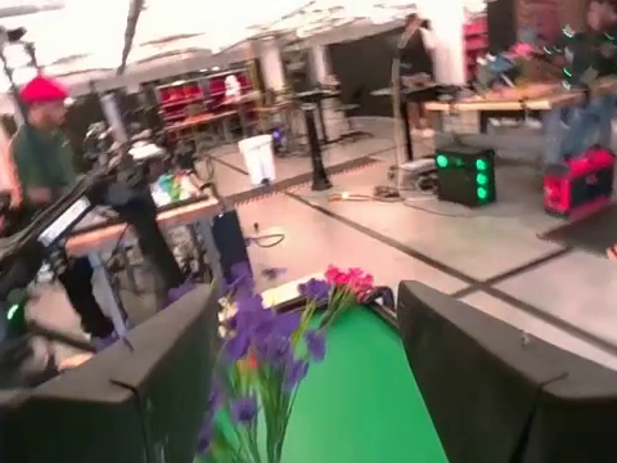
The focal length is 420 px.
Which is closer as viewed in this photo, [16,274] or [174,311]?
[174,311]

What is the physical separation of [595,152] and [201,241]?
280.9 centimetres

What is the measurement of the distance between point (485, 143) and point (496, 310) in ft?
5.882

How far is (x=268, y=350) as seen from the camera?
1.371 ft

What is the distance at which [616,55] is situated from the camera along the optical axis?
3.178 m

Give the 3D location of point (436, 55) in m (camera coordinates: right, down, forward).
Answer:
(1.202, -1.666, 4.065)

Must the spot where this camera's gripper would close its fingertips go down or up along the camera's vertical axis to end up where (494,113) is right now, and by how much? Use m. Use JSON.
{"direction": "up", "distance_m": 0.981}

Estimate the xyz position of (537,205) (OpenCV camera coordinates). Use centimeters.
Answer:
(179.2, -20.8, 344.2)

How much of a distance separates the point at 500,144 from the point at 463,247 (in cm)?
102.0

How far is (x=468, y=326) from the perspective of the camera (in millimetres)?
79

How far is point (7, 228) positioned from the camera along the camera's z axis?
1944 millimetres

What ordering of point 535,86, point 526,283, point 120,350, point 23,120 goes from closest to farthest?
point 120,350
point 23,120
point 526,283
point 535,86

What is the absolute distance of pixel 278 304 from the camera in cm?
106.3

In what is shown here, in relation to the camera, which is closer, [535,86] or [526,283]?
[526,283]

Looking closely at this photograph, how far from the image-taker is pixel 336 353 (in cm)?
86.7

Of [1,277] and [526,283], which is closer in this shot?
[1,277]

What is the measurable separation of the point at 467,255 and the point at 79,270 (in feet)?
8.064

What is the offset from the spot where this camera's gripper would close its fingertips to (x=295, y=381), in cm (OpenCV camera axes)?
(-1.5, 13.6, 32.0)

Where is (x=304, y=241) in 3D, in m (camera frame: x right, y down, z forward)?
(-0.050, 0.085, 3.738)

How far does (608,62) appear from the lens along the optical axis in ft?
10.442

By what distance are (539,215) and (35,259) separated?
3436mm

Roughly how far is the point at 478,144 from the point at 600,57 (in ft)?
3.141

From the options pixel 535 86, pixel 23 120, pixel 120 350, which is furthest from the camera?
pixel 535 86

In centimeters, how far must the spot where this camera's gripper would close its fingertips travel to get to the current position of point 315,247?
342.7

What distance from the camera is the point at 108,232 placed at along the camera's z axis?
1852 millimetres

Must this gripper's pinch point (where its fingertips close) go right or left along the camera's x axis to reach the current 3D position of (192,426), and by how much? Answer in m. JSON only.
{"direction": "left", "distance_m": 0.022}

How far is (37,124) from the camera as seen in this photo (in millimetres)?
1936
